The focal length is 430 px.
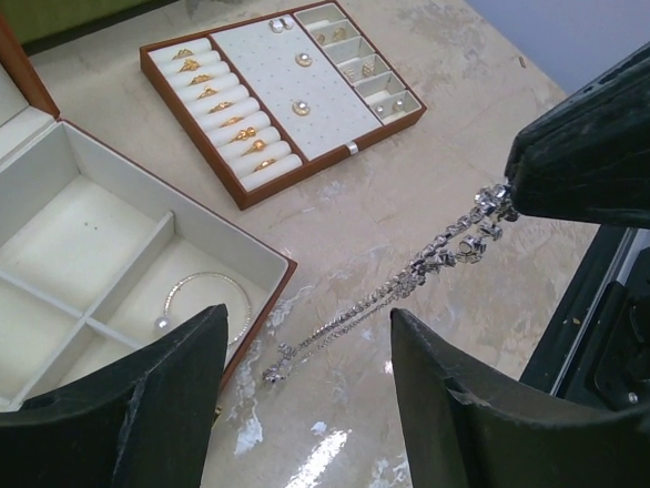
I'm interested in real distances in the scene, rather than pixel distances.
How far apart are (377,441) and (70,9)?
0.390 metres

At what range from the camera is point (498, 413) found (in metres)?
0.063

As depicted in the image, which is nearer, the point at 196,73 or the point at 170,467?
the point at 170,467

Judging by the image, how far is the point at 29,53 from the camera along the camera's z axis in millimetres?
338

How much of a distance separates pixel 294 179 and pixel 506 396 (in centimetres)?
29.9

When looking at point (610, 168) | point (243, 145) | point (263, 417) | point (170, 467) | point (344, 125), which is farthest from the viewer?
point (344, 125)

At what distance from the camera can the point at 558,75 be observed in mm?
589

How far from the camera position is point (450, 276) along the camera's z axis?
1.239 ft

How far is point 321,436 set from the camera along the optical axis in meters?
0.292

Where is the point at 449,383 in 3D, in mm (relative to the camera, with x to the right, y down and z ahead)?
(24, 27, 84)

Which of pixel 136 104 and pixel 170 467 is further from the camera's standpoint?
pixel 136 104

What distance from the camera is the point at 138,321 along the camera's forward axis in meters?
0.282

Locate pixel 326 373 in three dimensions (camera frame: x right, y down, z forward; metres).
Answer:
(0.001, 0.093, 0.311)

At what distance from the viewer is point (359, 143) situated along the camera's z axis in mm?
385

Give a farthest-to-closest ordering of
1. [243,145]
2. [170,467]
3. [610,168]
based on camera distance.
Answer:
[243,145], [170,467], [610,168]

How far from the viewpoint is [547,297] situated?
40.3 cm

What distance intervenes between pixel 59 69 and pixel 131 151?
0.092 m

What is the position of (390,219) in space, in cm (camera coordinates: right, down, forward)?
(5.9, -2.2, 38.4)

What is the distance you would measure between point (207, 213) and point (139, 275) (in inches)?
2.67

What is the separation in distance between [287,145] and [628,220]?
0.301 meters

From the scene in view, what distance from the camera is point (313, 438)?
0.952 feet

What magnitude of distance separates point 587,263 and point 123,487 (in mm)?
476

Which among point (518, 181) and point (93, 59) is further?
point (93, 59)
